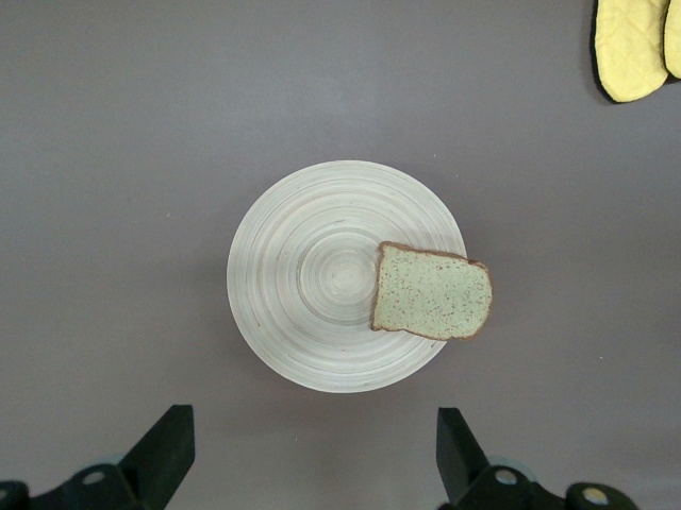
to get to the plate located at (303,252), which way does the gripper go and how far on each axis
Left by 0.04 m / up by 0.04 m / forward by 0.37 m.
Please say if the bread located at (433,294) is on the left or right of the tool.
Right.
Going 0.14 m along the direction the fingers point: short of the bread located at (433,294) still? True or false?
True.
